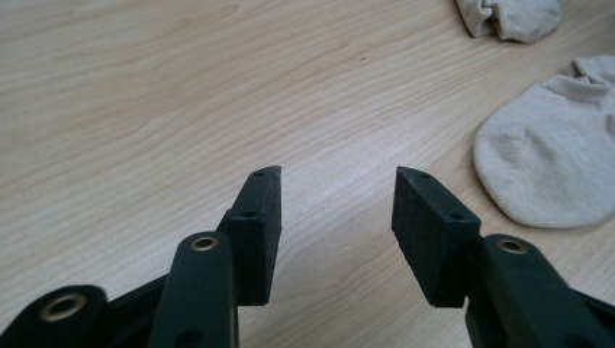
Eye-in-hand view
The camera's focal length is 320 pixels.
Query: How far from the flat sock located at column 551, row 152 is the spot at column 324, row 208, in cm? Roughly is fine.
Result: Straight line: 14 centimeters.
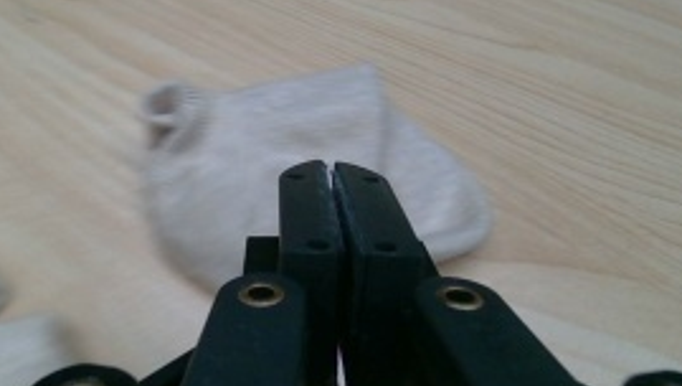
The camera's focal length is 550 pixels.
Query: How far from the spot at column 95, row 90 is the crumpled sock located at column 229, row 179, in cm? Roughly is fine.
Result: Straight line: 8 centimeters.
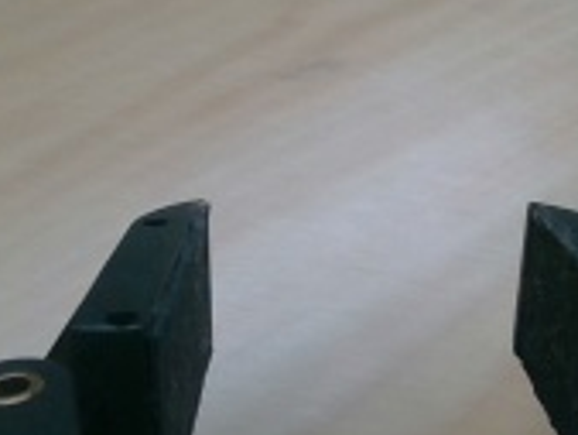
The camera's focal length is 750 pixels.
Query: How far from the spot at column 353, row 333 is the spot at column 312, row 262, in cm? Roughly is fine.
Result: Straight line: 2 centimeters.
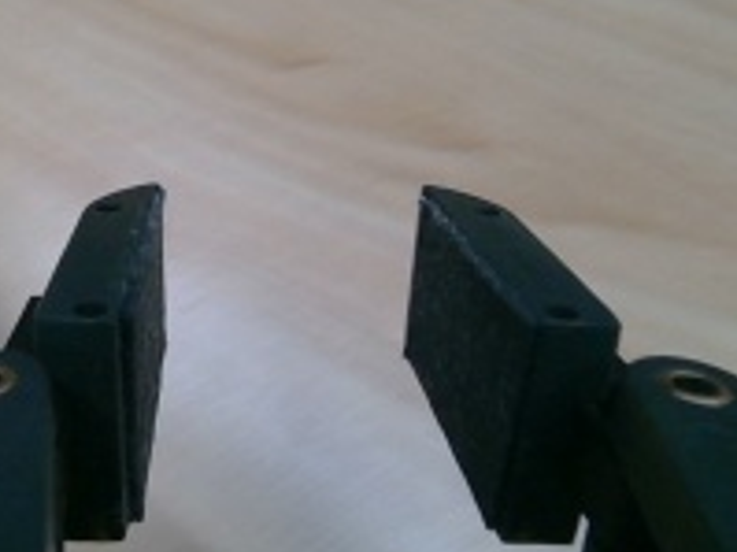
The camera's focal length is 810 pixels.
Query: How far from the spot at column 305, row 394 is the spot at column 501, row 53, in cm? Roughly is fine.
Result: Straight line: 13 centimeters.
